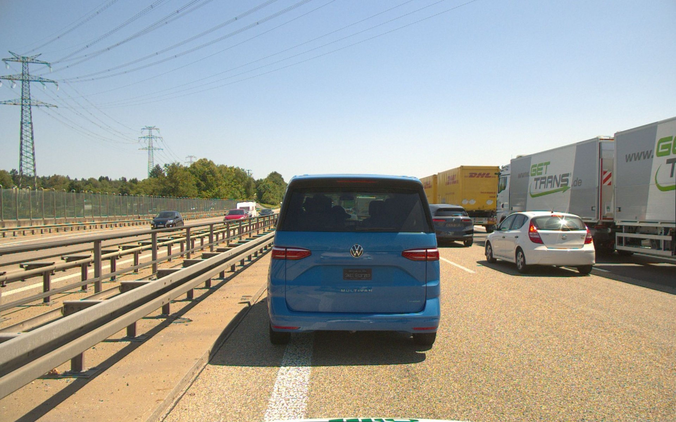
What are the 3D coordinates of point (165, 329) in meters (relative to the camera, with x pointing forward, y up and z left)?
(6.73, -1.38, 2.11)

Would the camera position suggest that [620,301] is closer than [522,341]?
No

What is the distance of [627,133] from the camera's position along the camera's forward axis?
15.5m

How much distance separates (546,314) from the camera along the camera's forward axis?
333 inches

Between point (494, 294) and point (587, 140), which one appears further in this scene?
point (587, 140)

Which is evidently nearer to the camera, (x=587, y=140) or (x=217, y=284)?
(x=217, y=284)

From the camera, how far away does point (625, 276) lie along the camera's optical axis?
43.6ft

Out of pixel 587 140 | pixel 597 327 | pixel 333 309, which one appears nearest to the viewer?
pixel 333 309

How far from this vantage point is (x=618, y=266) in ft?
51.2

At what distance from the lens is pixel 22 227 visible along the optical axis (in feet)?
143

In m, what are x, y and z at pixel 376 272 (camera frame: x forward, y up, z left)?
(5.66, -0.61, -0.33)

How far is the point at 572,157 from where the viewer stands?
19.2 metres

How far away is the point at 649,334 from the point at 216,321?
213 inches

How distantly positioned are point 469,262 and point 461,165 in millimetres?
19800

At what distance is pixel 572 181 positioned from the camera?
1918 centimetres

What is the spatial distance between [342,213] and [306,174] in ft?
1.86

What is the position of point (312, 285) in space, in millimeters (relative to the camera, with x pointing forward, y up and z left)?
(5619, -736, 307)

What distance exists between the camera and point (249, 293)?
9.62 meters

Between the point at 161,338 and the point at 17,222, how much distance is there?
142 feet

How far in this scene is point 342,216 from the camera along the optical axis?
6.06 metres

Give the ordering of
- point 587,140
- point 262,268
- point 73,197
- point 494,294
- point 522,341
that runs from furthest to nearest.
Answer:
point 73,197, point 587,140, point 262,268, point 494,294, point 522,341

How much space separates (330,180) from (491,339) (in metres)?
2.83

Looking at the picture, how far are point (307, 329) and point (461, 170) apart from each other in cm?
3136
